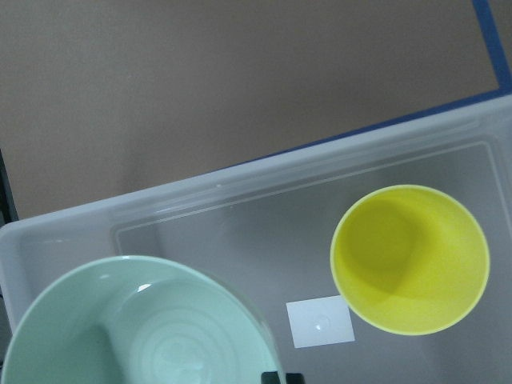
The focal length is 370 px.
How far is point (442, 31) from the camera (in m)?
0.259
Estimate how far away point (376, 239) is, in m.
0.264
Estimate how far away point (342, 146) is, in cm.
18.0
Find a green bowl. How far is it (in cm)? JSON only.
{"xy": [135, 321], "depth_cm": 21.3}
